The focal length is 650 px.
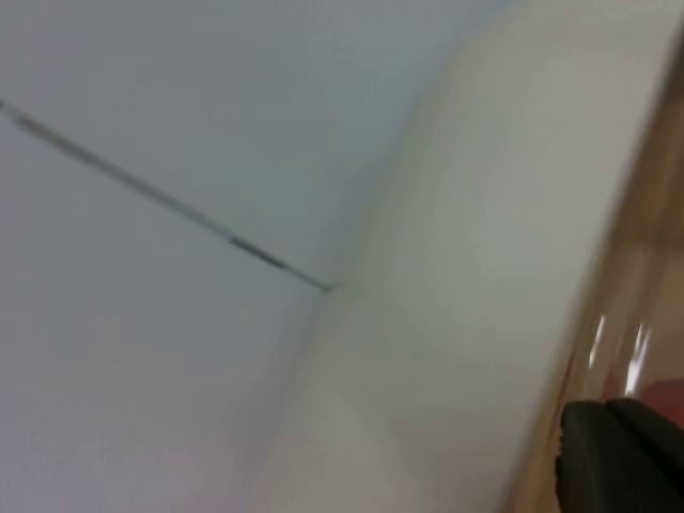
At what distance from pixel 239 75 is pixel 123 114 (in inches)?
2.39

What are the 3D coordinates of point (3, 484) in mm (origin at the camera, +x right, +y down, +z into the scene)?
(-151, 95, 291)

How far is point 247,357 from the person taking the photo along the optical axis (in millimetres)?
379

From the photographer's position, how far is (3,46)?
21.8 cm

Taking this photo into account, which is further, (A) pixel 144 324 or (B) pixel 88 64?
(A) pixel 144 324

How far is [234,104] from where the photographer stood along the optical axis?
0.991ft

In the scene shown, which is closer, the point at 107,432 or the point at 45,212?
the point at 45,212

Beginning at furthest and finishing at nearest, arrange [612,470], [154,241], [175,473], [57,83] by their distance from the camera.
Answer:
[175,473]
[154,241]
[57,83]
[612,470]

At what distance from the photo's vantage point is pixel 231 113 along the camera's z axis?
30.2 cm

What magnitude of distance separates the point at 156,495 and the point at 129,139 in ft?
0.68

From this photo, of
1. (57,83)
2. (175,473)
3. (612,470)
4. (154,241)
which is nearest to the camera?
(612,470)

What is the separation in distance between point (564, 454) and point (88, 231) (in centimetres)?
21.0

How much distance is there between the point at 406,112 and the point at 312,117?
0.09 metres

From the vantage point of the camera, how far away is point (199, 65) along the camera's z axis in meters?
0.28

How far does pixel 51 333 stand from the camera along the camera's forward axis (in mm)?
278

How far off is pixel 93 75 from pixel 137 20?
0.03 m

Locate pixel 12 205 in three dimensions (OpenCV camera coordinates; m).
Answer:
(-0.121, -0.023, 0.239)

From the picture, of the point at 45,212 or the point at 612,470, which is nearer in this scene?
the point at 612,470

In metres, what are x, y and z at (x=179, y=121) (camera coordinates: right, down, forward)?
(-0.071, -0.063, 0.281)

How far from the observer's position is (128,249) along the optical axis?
286 mm

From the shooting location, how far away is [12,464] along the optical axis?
0.29m

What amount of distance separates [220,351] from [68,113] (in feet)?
0.52

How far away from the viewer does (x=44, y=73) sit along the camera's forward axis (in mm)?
231
